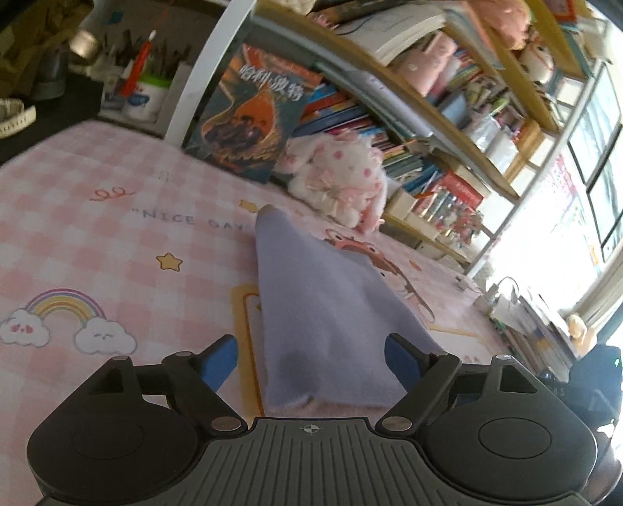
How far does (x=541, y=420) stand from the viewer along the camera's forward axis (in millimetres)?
48

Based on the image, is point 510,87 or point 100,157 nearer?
point 100,157

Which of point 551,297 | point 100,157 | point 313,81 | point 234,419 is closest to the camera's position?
point 234,419

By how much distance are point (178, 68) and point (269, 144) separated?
0.873ft

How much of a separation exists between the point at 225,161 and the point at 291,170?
0.126 metres

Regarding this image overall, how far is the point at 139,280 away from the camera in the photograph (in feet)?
0.677

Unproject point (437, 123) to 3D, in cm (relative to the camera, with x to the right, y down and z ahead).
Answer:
(30.5, -35.5, 60.0)

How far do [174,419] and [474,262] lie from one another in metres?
0.989

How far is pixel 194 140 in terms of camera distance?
449 millimetres

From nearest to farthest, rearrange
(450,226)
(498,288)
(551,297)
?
1. (498,288)
2. (450,226)
3. (551,297)

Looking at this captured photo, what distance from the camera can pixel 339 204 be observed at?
542 millimetres

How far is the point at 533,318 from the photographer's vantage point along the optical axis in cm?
52.3

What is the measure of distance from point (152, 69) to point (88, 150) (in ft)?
1.096

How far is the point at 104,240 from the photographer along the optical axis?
0.212 metres

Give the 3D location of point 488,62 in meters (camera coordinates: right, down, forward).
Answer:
(0.439, -0.513, 0.487)

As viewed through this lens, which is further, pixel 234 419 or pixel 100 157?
pixel 100 157

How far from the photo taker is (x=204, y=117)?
43.6 cm

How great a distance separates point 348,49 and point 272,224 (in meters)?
0.408

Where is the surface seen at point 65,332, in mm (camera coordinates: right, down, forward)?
(-160, 41, 134)

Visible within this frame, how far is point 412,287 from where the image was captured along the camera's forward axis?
514mm

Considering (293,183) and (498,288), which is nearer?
(293,183)

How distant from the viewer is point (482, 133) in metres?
0.573

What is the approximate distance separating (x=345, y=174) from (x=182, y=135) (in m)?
0.313
